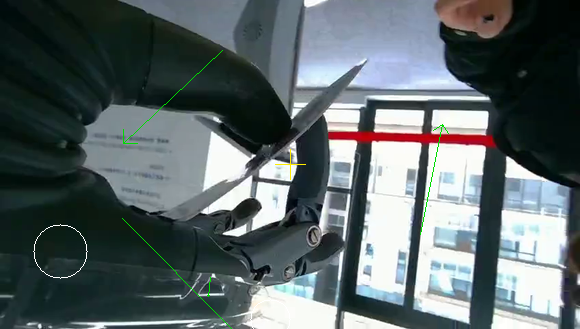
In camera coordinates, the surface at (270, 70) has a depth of one hundred fifteen centimetres.
